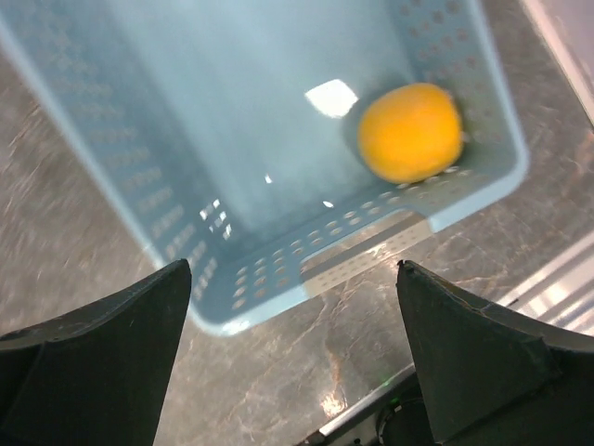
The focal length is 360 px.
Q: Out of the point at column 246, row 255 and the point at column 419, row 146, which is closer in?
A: The point at column 419, row 146.
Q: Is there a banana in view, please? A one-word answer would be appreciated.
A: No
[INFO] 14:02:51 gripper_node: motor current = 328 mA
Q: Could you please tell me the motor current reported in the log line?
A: It is 328 mA.
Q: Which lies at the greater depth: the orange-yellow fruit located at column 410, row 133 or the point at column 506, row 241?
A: The point at column 506, row 241.
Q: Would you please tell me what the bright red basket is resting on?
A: The basket is actually light blue, and it is resting on a mottled grey-brown surface.
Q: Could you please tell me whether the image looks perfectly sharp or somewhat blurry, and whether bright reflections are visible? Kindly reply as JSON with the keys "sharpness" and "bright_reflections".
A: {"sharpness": "somewhat blurry", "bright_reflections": true}
